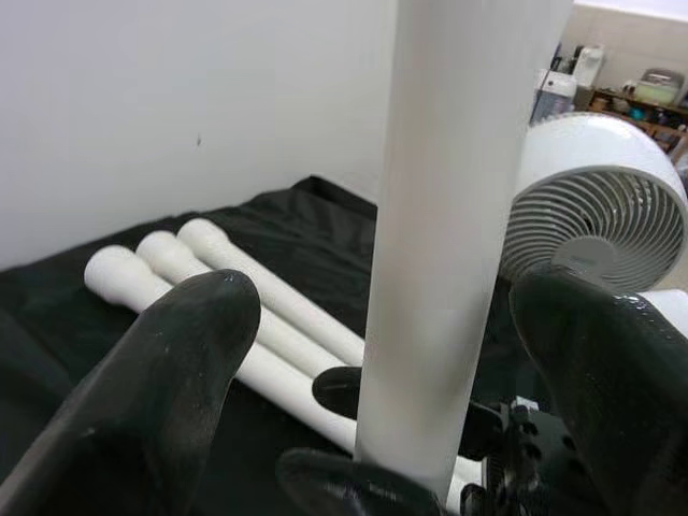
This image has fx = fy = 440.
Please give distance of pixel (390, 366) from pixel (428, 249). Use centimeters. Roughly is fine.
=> 4cm.
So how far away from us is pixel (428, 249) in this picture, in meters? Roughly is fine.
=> 0.10m.
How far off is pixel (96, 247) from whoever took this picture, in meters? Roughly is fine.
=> 0.46m.
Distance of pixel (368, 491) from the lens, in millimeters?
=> 130mm.
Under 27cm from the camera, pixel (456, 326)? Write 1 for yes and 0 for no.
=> 1
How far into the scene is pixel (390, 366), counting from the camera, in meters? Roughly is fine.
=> 0.12m.
